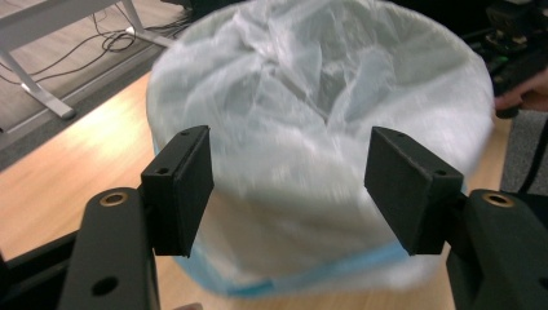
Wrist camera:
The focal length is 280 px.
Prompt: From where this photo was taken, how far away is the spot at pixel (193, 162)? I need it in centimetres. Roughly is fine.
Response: 9

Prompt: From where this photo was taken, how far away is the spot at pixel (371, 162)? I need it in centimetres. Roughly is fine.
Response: 11

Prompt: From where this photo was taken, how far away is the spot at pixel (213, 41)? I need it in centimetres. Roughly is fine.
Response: 22

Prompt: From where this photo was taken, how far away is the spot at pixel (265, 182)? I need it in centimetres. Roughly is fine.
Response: 14

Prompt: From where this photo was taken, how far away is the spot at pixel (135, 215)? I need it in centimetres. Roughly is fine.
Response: 7

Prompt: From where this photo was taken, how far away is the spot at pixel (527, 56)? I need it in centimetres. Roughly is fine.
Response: 28

